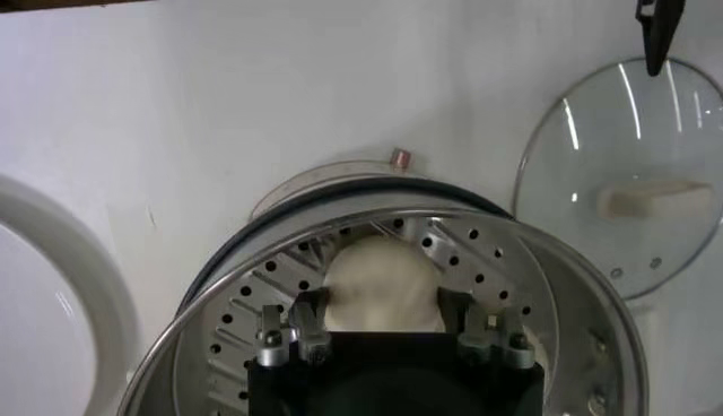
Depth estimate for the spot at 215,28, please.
About 32.3 cm
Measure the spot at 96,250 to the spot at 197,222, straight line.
About 9.8 cm
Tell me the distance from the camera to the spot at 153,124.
About 33.3 cm
